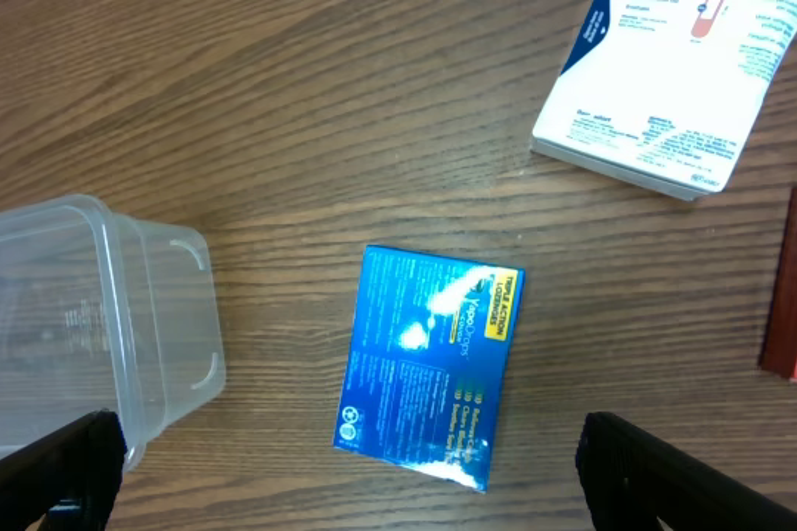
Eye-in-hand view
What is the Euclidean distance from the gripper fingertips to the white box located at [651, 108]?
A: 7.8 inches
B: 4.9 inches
A: 7.8 inches
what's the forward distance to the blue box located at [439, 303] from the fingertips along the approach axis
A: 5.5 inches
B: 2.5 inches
A: 5.5 inches
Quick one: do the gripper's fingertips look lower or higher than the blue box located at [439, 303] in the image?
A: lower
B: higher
A: lower
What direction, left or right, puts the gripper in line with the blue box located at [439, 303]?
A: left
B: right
B: right
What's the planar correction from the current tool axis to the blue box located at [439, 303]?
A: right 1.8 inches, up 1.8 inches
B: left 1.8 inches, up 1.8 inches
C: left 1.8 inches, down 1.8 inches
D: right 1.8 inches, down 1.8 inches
D: right 1.8 inches, down 1.8 inches
